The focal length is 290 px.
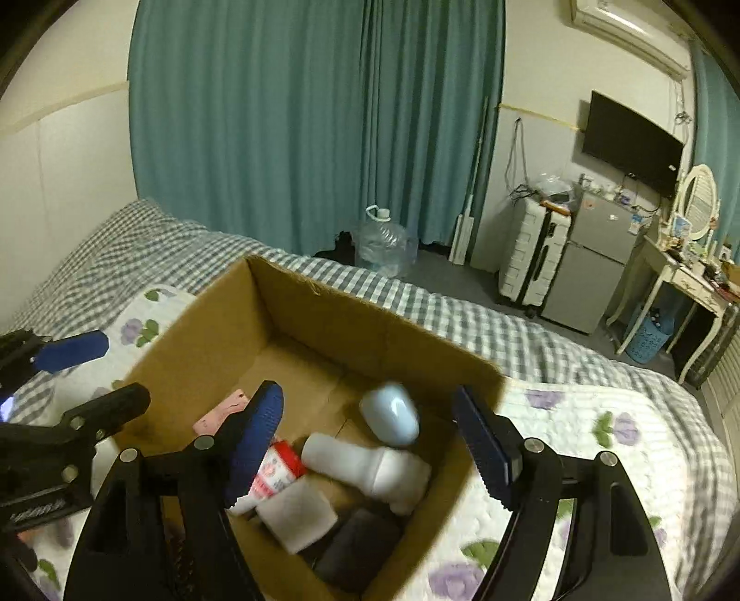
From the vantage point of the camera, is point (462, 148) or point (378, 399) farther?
point (462, 148)

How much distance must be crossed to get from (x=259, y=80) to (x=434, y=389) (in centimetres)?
139.5

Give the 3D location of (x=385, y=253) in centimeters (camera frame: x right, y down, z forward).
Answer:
(8.3, -29.9, 147.5)

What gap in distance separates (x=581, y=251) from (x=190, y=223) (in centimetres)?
168.7

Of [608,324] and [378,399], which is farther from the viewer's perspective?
[608,324]

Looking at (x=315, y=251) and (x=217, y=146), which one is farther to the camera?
(x=315, y=251)

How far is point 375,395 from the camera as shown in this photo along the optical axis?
22.5cm

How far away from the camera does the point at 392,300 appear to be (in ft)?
1.203

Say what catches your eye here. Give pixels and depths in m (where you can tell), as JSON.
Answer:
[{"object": "water jug", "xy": [383, 244]}, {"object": "cardboard box", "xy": [199, 337], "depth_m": 0.202}, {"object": "white block", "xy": [296, 517], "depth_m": 0.166}, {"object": "light blue earbud case", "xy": [390, 412], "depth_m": 0.216}]

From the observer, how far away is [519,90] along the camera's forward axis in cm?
118.8

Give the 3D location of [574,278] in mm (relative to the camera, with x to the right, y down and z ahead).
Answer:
(1132, -178, 1278)

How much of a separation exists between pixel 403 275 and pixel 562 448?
5.004ft

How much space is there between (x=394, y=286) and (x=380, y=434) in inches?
8.62

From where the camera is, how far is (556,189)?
1.150 m

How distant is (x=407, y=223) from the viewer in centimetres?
207.7

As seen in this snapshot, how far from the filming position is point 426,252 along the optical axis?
2.108 metres

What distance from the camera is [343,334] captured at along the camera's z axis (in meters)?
0.231

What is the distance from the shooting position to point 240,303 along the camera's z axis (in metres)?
0.232
